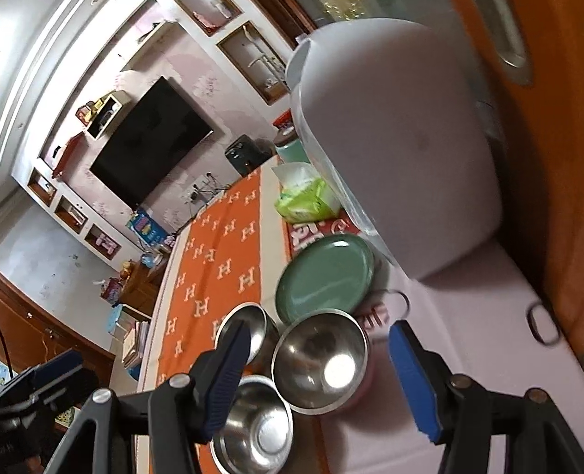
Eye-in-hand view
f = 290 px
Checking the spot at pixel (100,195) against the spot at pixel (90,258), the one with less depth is the spot at pixel (100,195).
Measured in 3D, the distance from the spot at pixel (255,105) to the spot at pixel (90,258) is 11 ft.
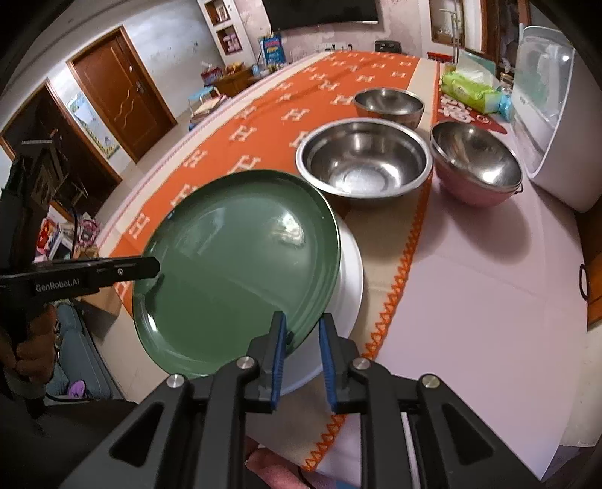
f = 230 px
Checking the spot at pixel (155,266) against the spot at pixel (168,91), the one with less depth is the spot at pixel (155,266).
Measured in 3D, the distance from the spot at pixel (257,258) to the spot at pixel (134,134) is 12 ft.
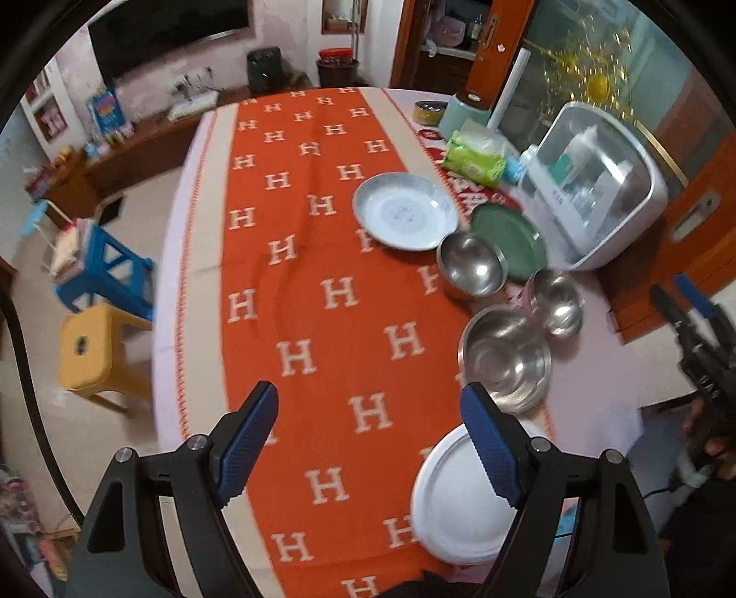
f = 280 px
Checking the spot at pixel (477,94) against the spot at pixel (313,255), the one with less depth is the spot at pixel (313,255).
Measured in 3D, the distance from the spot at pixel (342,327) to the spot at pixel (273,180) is 1 ft.
